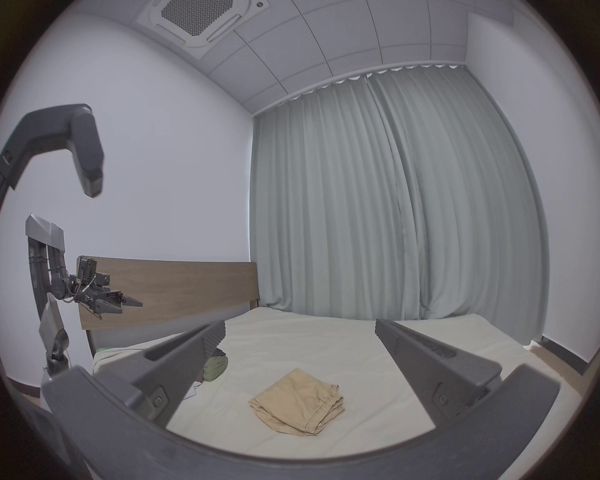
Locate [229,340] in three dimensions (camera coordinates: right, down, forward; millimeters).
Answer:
(-423, 602, 842)

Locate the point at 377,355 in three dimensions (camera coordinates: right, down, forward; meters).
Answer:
(0.391, 0.566, 0.656)

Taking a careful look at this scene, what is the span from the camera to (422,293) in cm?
100.5

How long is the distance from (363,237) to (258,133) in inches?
73.08

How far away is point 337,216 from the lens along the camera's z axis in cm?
134.3

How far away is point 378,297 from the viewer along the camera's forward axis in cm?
117.5

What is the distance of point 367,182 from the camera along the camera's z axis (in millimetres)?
1257

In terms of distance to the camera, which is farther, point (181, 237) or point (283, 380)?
point (181, 237)

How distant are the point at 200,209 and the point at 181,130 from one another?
2.478ft

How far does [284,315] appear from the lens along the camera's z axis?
1.371 metres

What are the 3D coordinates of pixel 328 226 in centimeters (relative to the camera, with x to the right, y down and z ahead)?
(26.0, -12.7, 142.1)

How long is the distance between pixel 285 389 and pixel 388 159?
160.2 centimetres

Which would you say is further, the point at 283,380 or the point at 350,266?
the point at 350,266

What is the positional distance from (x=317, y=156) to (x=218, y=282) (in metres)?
1.478

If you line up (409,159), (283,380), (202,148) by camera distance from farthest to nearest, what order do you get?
(202,148) > (409,159) > (283,380)

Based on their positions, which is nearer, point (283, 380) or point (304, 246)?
point (283, 380)

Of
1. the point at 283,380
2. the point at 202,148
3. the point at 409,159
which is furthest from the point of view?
the point at 202,148

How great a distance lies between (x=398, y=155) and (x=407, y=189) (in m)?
0.300

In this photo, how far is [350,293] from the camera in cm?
126.4

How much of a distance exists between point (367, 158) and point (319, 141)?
53.5 cm

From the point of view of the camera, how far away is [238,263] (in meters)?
1.505

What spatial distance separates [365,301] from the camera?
119.1cm

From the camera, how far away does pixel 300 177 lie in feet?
5.115
